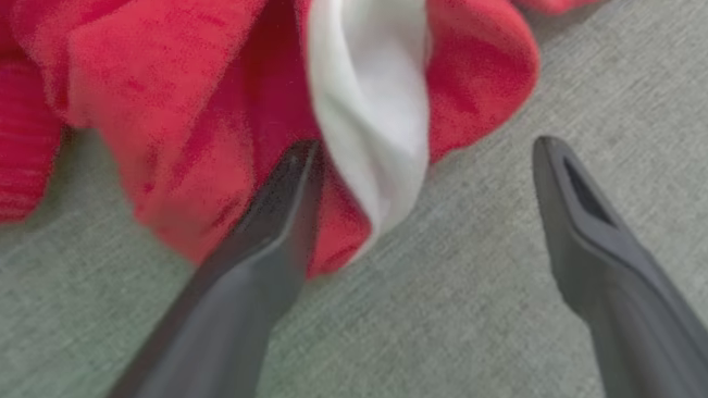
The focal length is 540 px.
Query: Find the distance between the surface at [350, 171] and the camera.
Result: about 91 mm
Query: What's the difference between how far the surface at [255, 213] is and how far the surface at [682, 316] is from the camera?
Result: about 21 mm
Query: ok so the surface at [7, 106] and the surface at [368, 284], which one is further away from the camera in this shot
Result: the surface at [368, 284]
